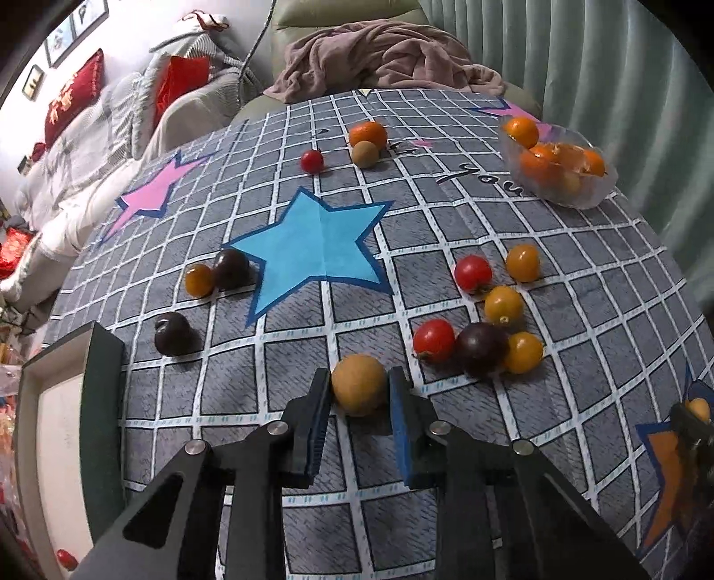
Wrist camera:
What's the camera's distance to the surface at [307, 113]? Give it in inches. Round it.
Looks like 14 inches.
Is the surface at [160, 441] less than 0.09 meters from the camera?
nope
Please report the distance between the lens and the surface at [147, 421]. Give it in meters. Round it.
Close to 0.12 meters.
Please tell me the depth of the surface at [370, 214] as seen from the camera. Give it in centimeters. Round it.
The camera is 20 centimeters from the surface at [370, 214].
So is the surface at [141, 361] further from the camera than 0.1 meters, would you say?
yep
